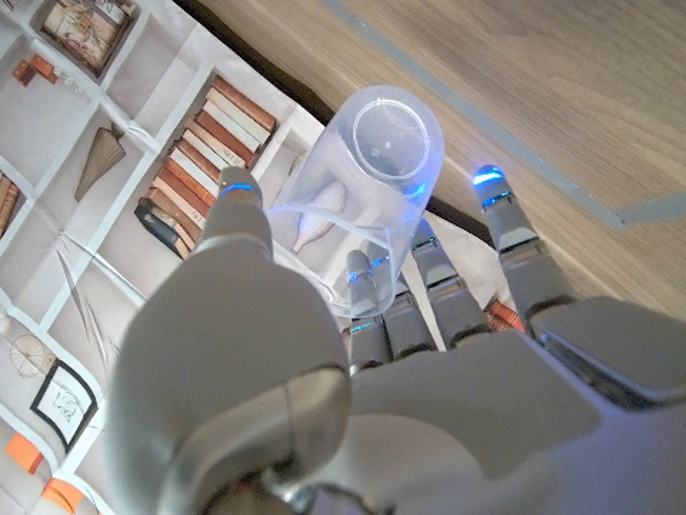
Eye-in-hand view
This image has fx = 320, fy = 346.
How much distance lies between the point at x=363, y=52 and the point at x=632, y=286, point to point?
A. 20.4cm B. 34.7cm
B
How much distance lies between the point at x=142, y=65 and the point at x=600, y=185, point to point?
A. 105.4cm B. 65.1cm
B
How much distance lies between the point at x=670, y=115 and the point at x=670, y=105, point to point, in centimetres?
0.6cm
